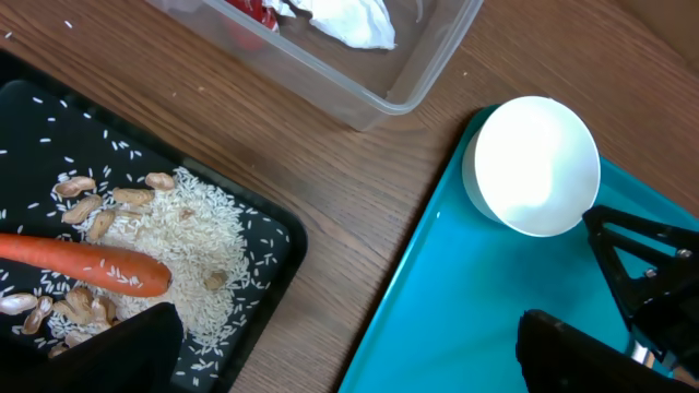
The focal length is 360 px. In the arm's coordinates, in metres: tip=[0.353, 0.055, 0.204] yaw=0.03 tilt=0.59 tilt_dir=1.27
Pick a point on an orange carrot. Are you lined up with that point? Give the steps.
Orange carrot: at (87, 262)
Going straight down, the gripper lands at: (296, 260)
Offset right in the image ≈ -0.149 m
Offset up in the image ≈ -0.001 m
Image right, in the arm's axes = (cos(yaw), sin(yaw)) = (cos(0.03), sin(0.03)) = (1.000, 0.030)
Image up, in the arm's axes = (-sin(yaw), cos(yaw)) = (-0.030, 1.000)
Move = offset right · image right + offset up · image up = -0.149 · (1.000, 0.030) + (-0.001) · (-0.030, 1.000) = (-0.149, -0.005) m
Target = tip + move = (0.353, 0.055) + (-0.149, -0.005) = (0.204, 0.050) m
Length of the move = √((-0.149)² + (-0.005)²) = 0.149 m
Lined up (within 0.02 m)? 0.149 ≥ 0.02, so no
